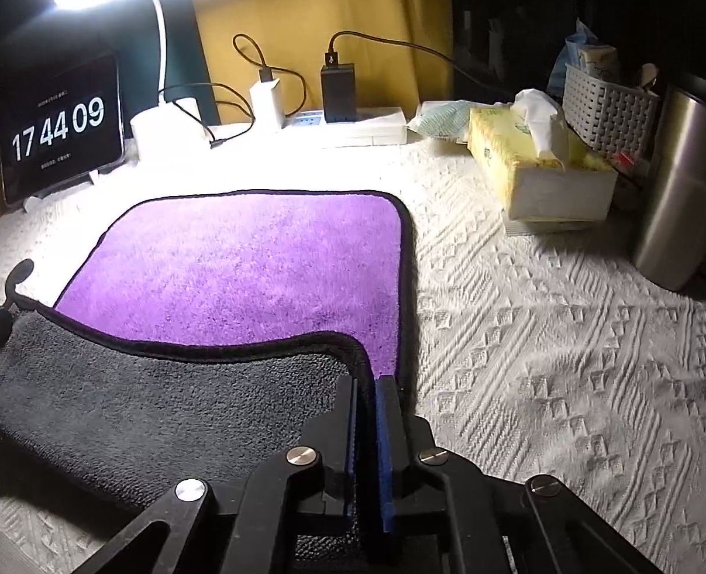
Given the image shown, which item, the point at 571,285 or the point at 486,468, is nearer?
the point at 486,468

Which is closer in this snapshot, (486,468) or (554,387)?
(486,468)

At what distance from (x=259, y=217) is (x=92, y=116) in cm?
36.6

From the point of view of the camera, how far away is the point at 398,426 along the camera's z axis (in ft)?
0.289

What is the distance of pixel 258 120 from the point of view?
380 millimetres

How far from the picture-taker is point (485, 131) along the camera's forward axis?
269 millimetres

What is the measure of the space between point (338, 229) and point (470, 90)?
12.28 inches

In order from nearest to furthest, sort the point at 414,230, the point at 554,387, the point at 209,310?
the point at 554,387, the point at 209,310, the point at 414,230

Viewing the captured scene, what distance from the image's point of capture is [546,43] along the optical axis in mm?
342

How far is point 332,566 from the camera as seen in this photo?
0.347 ft

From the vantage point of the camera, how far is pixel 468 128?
1.112 ft

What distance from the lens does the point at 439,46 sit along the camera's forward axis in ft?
1.201

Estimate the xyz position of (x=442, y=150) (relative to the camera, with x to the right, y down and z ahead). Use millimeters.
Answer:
(102, -159, 387)

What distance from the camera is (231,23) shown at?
350mm

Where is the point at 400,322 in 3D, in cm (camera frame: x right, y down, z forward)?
(2.8, 2.1, 21.2)

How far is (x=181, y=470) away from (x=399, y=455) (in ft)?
0.350

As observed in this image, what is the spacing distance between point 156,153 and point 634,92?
1.899 ft

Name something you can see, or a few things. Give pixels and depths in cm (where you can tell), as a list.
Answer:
- steel flask (685, 178)
- white basket (612, 110): 28.6 cm
- towel (252, 265): 25.6 cm
- tissue box (539, 172): 21.8 cm
